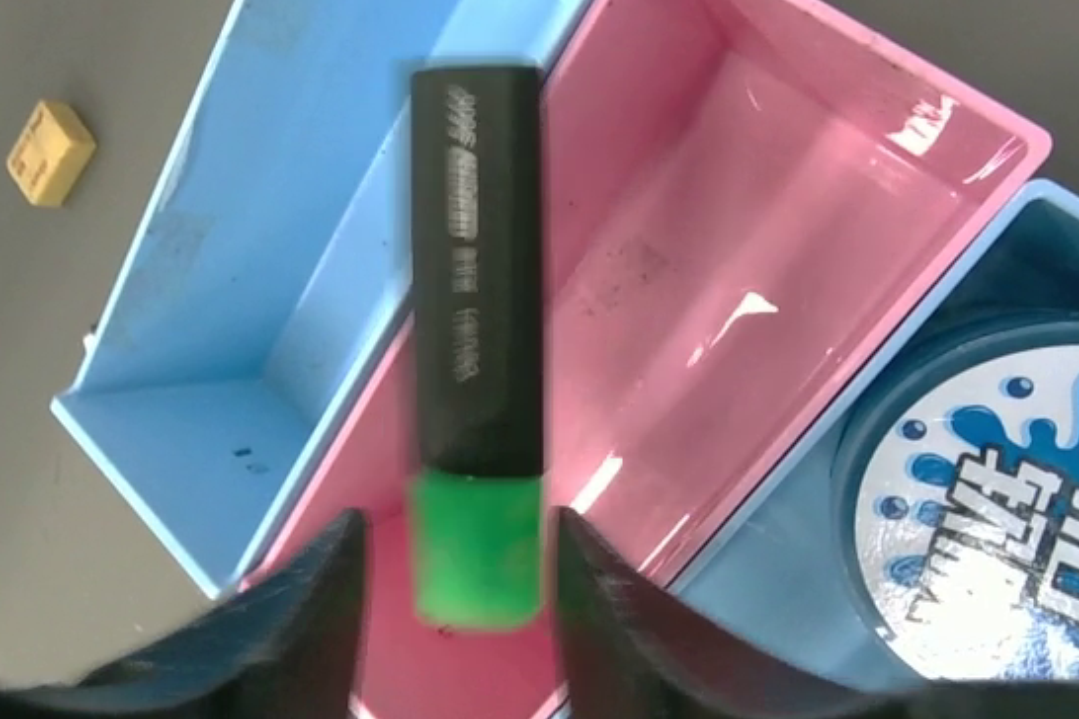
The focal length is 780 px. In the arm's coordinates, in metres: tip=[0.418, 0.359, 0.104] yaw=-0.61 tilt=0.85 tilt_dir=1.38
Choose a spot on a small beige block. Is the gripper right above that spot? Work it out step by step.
Small beige block: pixel (52, 153)
Where the gripper would land: (460, 522)
Error right in the picture ≈ -0.199 m
Error up in the picture ≈ 0.100 m
Picture right, in the arm's axes = (cos(yaw), sin(yaw)) = (cos(-0.61), sin(-0.61)) = (0.820, -0.573)
Picture up, in the arm's axes = (-sin(yaw), cos(yaw)) = (0.573, 0.820)
Move = error right × picture right + error up × picture up = -0.199 × (0.820, -0.573) + 0.100 × (0.573, 0.820) = (-0.106, 0.196) m
Goal = tip + move = (0.418, 0.359) + (-0.106, 0.196) = (0.312, 0.555) m
Length of the move = √((-0.106)² + 0.196²) = 0.223 m
Lined up (within 0.02 m)? 0.223 ≥ 0.02, so no
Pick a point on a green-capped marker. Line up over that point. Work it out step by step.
Green-capped marker: pixel (473, 115)
Where the gripper would land: (460, 522)
Error right in the picture ≈ 0.009 m
Error up in the picture ≈ 0.071 m
Picture right, in the arm's axes = (cos(yaw), sin(yaw)) = (cos(-0.61), sin(-0.61)) = (0.820, -0.573)
Picture up, in the arm's axes = (-sin(yaw), cos(yaw)) = (0.573, 0.820)
Move = error right × picture right + error up × picture up = 0.009 × (0.820, -0.573) + 0.071 × (0.573, 0.820) = (0.048, 0.053) m
Goal = tip + move = (0.418, 0.359) + (0.048, 0.053) = (0.466, 0.412) m
Length of the move = √(0.048² + 0.053²) = 0.072 m
Lined up already (within 0.02 m)? 0.072 ≥ 0.02, so no
